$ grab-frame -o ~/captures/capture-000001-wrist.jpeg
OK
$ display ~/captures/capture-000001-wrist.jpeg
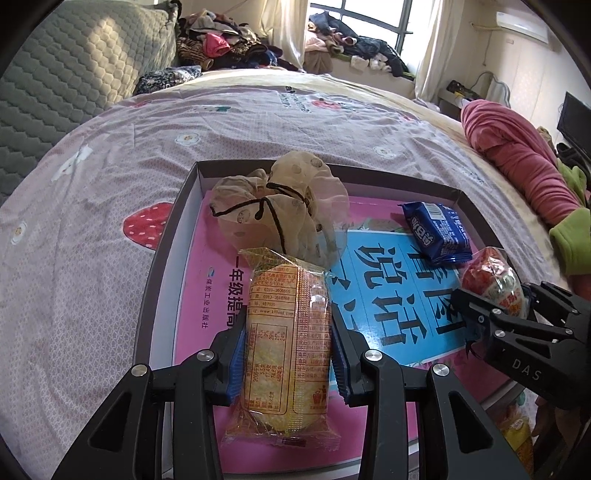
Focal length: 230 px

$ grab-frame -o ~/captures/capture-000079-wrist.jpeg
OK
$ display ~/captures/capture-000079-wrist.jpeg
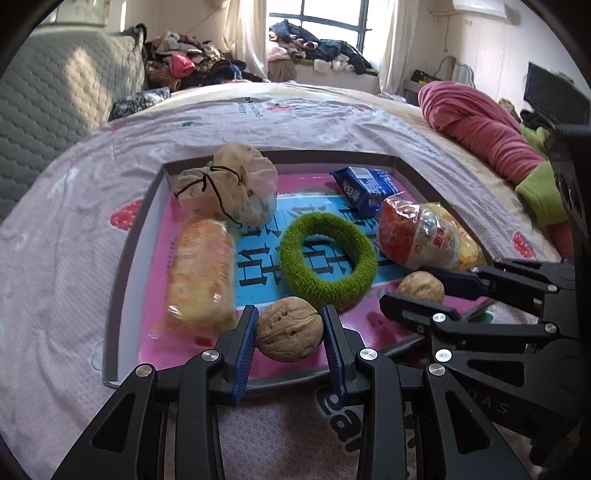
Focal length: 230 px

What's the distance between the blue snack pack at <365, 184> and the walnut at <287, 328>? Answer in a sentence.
The Euclidean distance from the blue snack pack at <365, 184> to the walnut at <287, 328> measures 6.8 in.

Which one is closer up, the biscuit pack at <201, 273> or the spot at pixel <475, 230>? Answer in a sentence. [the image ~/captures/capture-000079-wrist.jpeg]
In the comparison between the biscuit pack at <201, 273> and the spot at pixel <475, 230>, the closer to the camera is the biscuit pack at <201, 273>.

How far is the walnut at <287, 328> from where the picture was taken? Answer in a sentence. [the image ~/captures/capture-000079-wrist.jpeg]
The distance from the camera to the walnut at <287, 328> is 3.9 in.

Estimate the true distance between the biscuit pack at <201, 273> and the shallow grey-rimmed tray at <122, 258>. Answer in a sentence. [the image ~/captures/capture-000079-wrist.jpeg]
The biscuit pack at <201, 273> and the shallow grey-rimmed tray at <122, 258> are 2.6 in apart.

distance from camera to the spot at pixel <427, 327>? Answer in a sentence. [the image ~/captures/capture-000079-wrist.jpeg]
The camera is separated from the spot at pixel <427, 327> by 4.0 in.

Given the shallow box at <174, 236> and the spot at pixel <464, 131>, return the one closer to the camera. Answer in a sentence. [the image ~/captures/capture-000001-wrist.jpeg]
For the shallow box at <174, 236> versus the spot at pixel <464, 131>, closer to the camera is the shallow box at <174, 236>.

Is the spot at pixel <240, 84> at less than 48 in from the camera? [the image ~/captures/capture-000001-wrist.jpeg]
yes

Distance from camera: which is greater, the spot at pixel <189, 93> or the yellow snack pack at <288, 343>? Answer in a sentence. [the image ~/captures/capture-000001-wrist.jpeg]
Between the spot at pixel <189, 93> and the yellow snack pack at <288, 343>, the one lying at greater depth is the spot at pixel <189, 93>.

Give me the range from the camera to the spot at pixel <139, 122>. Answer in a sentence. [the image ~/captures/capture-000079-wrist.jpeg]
The distance between the lens and the spot at pixel <139, 122> is 16.4 in.

